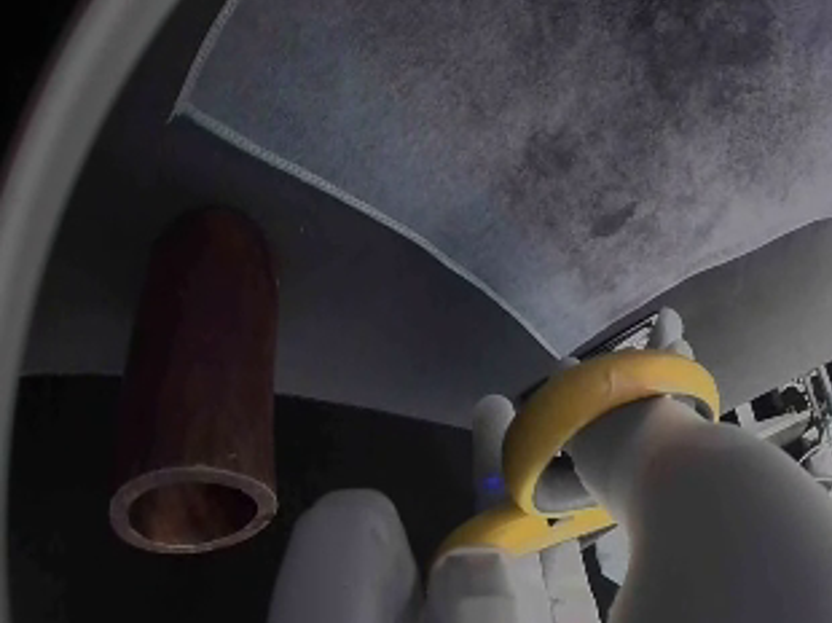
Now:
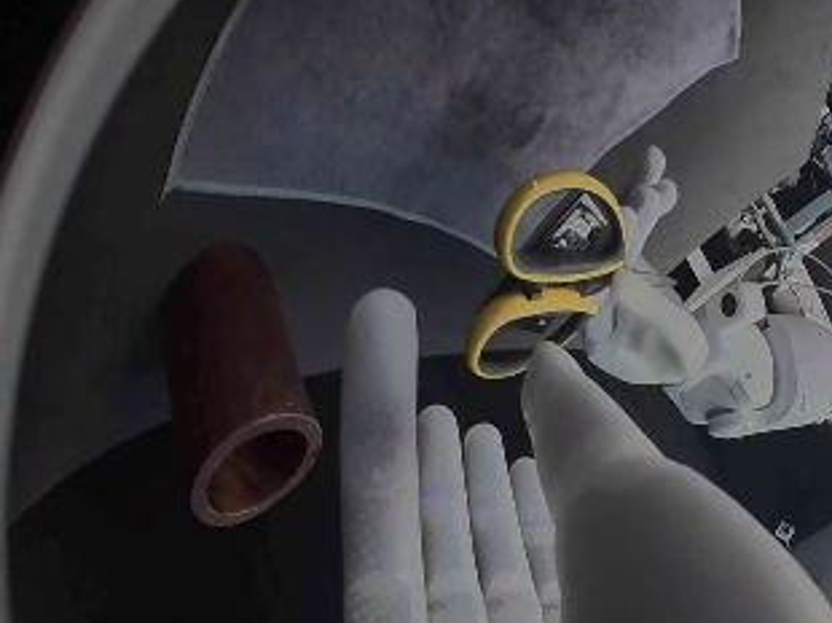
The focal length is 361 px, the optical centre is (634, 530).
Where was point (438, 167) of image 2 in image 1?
[501, 223]
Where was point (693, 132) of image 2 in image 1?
[780, 283]
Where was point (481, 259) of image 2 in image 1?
[530, 347]
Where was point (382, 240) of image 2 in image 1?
[419, 284]
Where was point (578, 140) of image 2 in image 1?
[664, 252]
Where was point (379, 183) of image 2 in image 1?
[426, 214]
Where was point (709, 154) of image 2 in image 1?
[790, 310]
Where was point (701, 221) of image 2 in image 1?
[762, 374]
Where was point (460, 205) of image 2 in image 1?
[517, 278]
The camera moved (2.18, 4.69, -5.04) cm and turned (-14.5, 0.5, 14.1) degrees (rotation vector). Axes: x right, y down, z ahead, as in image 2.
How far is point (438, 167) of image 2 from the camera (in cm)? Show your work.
Same point in image 1: (501, 223)
Lens distortion: too large to triangulate
Estimated depth ≈ 18.8 cm
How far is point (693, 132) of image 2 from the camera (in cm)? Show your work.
Same point in image 1: (780, 283)
Lens distortion: too large to triangulate
Estimated depth ≈ 32.5 cm
